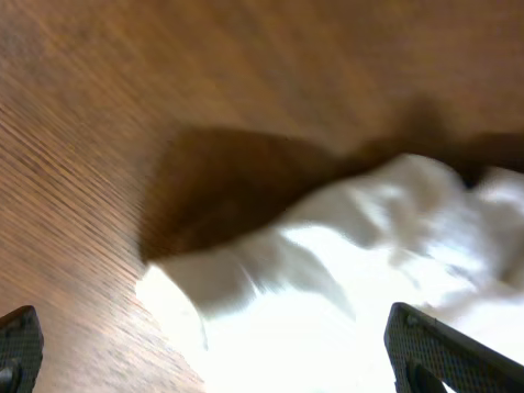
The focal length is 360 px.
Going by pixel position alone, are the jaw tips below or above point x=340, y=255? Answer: The jaw tips appear below point x=340, y=255 in the camera image.
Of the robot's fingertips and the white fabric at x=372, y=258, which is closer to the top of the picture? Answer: The white fabric at x=372, y=258 is closer to the top edge than the robot's fingertips.
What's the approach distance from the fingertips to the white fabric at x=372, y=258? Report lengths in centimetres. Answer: 3.0 centimetres more.
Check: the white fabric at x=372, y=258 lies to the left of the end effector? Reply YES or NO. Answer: NO
